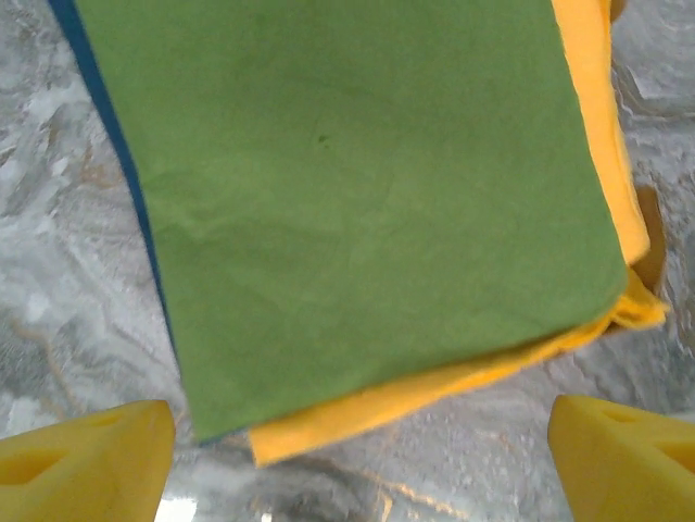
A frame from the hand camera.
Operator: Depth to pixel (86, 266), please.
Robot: Pixel (86, 266) sits about 22.6 centimetres away.
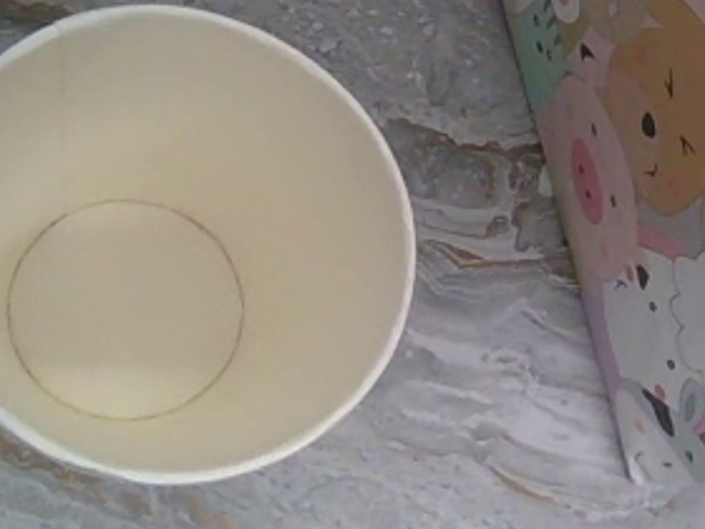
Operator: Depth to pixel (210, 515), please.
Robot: Pixel (210, 515) sits about 30.6 centimetres away.
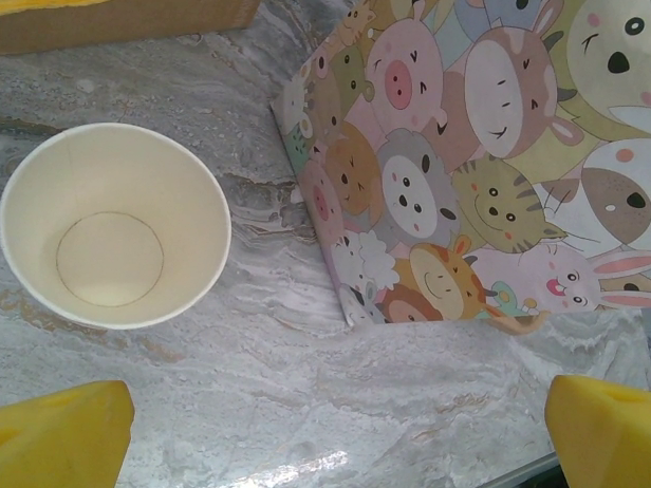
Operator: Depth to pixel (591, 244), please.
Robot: Pixel (591, 244) sits about 17.2 centimetres away.
